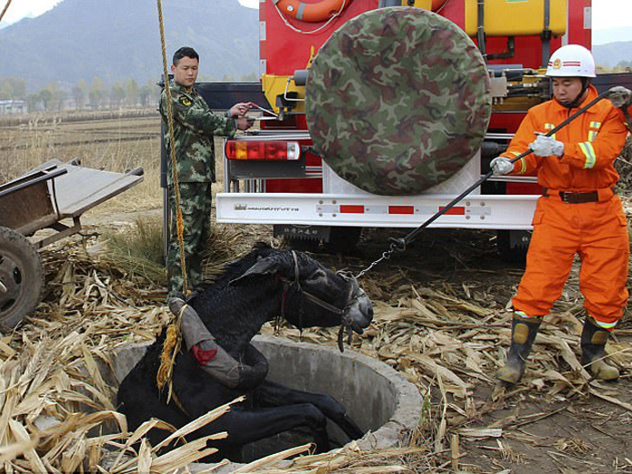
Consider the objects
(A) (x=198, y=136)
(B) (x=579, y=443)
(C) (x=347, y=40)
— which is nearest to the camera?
(B) (x=579, y=443)

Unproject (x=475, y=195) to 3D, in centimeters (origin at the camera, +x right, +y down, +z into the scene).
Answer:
(109, -29, 551)

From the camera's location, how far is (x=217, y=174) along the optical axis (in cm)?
1510

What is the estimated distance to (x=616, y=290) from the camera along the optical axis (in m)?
4.43

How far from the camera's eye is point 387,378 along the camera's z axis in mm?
3871

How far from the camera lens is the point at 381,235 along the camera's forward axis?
8898 millimetres

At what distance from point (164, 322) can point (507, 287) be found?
3.46m

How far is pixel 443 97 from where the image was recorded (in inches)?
195

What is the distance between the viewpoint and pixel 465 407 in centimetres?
426

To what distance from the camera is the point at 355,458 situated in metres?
2.96

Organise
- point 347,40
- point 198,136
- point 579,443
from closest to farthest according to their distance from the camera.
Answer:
1. point 579,443
2. point 347,40
3. point 198,136

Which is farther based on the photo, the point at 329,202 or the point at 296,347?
the point at 329,202

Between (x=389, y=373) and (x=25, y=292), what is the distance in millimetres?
2872

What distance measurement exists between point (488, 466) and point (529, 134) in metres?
1.92

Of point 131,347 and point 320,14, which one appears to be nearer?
point 131,347

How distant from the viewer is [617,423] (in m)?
4.07

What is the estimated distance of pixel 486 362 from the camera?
4917mm

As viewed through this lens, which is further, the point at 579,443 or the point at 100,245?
the point at 100,245

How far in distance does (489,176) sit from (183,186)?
2.57m

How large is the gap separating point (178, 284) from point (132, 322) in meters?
0.68

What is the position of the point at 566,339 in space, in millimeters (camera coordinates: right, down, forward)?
(1603, 659, 5151)

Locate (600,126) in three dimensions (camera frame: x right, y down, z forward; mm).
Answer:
(1536, -594, 4335)

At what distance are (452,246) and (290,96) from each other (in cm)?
257
